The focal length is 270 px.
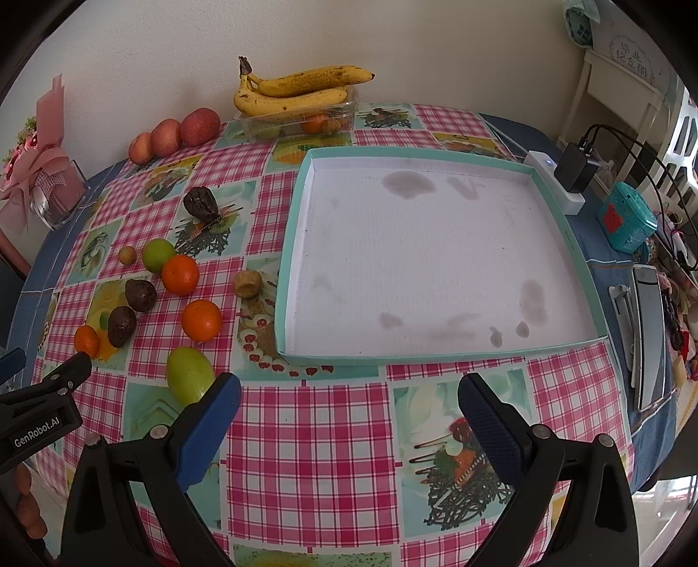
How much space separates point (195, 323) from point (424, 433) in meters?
0.188

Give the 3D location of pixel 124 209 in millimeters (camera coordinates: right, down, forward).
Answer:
(-365, -148, 307)

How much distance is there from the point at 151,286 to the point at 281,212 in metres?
0.158

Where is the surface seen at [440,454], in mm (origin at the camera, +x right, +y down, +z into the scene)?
(65, 108, 156)

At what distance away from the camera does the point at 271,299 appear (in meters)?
0.222

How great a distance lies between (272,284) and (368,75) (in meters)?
0.343

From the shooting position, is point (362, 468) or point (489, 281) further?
point (489, 281)

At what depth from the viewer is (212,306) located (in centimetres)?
19.5

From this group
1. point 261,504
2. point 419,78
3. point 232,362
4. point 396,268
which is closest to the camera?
point 261,504

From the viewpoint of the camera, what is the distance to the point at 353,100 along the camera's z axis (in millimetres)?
297

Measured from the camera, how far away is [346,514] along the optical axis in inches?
5.42

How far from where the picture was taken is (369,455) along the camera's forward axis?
0.524 feet

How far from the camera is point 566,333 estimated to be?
0.190 meters

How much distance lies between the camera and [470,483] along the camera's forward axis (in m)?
0.143

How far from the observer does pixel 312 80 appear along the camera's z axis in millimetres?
295

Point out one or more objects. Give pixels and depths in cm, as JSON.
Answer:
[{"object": "shallow teal-rimmed tray", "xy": [290, 244], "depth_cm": 21.3}]

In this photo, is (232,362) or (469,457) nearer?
(469,457)

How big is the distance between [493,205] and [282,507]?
0.347 meters
